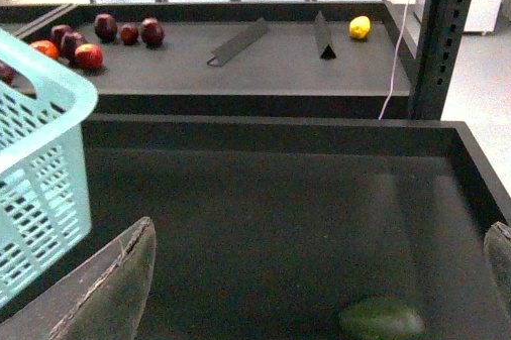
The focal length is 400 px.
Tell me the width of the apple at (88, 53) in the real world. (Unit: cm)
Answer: 7.1 centimetres or so.
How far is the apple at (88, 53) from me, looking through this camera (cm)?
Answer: Somewhere near 114.8 centimetres.
